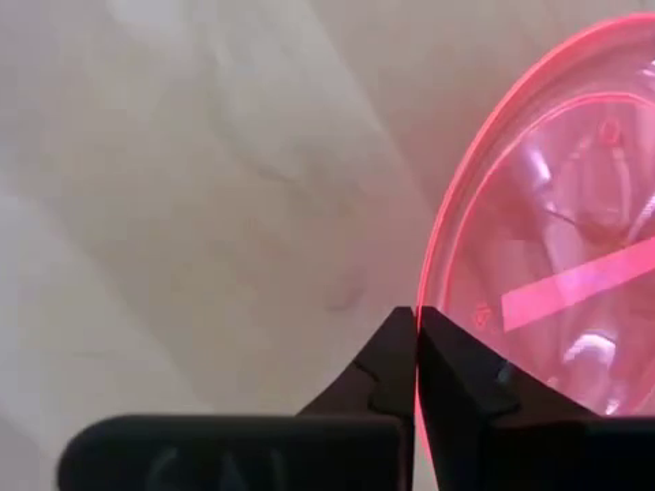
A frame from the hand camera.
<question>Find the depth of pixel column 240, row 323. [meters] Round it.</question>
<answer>~0.14 meters</answer>
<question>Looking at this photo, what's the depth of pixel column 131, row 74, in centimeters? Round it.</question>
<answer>~12 centimeters</answer>
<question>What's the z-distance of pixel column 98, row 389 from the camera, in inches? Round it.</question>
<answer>~5 inches</answer>
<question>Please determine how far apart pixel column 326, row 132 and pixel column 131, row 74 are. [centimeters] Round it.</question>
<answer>~5 centimeters</answer>
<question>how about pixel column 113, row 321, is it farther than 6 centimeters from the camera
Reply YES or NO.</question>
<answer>YES</answer>
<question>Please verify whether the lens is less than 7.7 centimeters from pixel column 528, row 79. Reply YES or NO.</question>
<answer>NO</answer>
